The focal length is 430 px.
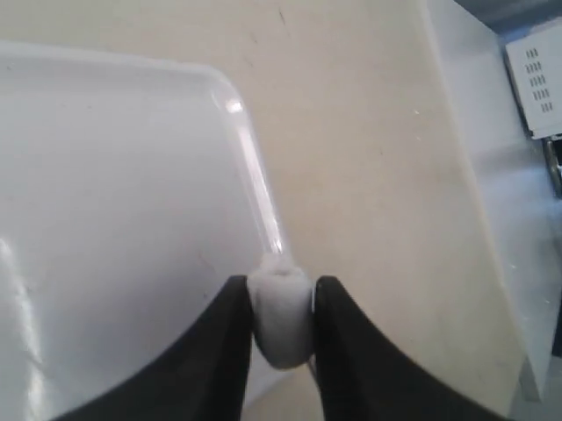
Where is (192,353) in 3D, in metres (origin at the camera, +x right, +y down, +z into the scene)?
(-0.016, 0.029, 0.078)

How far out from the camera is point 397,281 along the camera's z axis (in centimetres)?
43.7

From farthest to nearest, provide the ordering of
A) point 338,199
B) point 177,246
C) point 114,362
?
point 338,199 → point 177,246 → point 114,362

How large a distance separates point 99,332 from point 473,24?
43.24 inches

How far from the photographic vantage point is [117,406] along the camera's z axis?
6.1 cm

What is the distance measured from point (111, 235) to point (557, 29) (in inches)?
46.30

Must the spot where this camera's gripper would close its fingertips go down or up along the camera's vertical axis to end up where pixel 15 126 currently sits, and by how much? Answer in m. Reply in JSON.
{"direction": "up", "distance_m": 0.059}

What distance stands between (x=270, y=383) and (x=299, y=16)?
1.072 feet

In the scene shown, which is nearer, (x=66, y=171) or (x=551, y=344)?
(x=66, y=171)

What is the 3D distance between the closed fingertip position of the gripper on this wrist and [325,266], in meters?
0.231

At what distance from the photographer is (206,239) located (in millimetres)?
252

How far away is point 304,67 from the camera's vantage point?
1.319 feet

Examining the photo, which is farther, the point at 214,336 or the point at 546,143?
the point at 546,143

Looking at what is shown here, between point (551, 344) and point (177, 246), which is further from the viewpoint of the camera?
point (551, 344)

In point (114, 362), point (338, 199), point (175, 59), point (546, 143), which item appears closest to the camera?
point (114, 362)

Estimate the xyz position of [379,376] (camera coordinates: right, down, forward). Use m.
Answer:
(0.016, 0.030, 0.071)

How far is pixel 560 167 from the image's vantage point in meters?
1.658

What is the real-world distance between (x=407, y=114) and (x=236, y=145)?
361 mm

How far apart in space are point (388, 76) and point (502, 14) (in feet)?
2.750

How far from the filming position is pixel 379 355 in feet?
0.256

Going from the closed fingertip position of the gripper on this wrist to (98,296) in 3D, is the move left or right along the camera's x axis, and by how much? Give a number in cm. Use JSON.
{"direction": "left", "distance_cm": 8.3}

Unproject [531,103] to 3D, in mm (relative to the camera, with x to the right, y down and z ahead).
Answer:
(632, -219, 1096)

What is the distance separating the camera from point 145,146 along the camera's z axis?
23.5cm

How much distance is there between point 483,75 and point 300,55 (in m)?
0.744

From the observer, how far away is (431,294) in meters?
0.495

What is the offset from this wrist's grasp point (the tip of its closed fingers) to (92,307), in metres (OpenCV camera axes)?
(-0.084, 0.019, 0.072)

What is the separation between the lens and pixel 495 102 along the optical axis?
40.29 inches
